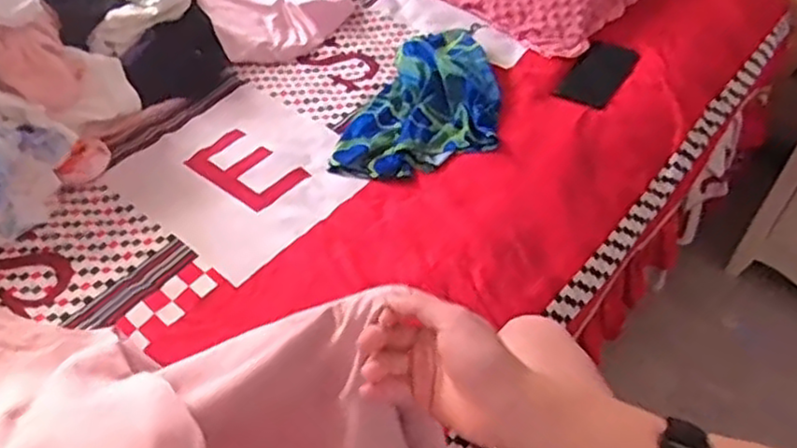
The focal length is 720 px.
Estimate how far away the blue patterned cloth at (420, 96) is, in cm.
109.6
